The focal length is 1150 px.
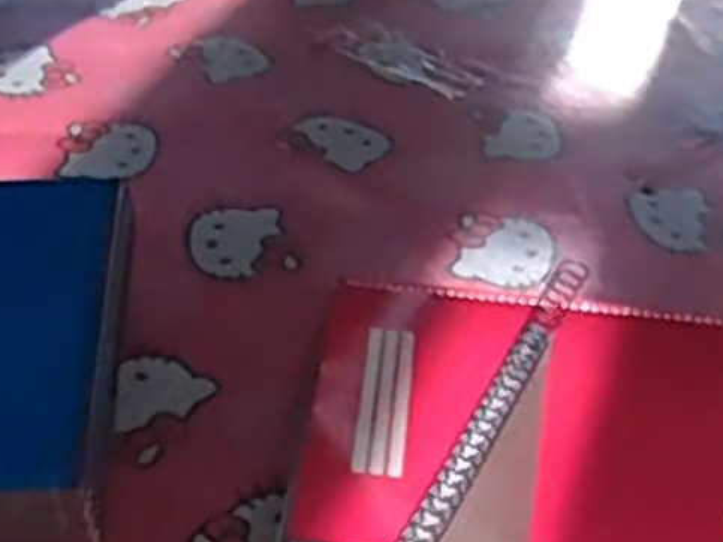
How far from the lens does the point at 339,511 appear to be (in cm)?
59.6

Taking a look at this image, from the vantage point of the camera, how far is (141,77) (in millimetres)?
941

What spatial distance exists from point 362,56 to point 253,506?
50.4 cm

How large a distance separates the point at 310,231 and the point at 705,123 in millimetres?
364

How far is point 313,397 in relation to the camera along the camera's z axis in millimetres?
664

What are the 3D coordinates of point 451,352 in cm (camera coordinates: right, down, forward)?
(5.1, 4.6, 66.4)

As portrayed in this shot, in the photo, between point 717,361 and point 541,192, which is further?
point 541,192

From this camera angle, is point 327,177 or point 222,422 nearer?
point 222,422

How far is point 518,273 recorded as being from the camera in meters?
0.776

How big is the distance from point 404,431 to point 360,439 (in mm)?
25

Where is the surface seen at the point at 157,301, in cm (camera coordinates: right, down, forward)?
(-12.9, 1.9, 73.1)

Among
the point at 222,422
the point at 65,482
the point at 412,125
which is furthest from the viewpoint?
the point at 412,125

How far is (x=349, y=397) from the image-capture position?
65.6 centimetres

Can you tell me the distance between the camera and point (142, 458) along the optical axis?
2.079ft

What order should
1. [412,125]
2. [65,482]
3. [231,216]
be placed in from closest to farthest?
[65,482] → [231,216] → [412,125]

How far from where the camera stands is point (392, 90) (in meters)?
0.956

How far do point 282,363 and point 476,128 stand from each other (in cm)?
31.5

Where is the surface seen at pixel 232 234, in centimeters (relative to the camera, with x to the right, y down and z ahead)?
(-8.8, -2.6, 78.7)

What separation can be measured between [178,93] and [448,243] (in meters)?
0.275

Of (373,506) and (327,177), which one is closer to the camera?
(373,506)

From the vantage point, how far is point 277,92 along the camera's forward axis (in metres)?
0.939

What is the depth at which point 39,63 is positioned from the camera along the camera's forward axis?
95.1 centimetres

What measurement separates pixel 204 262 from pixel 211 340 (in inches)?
3.05
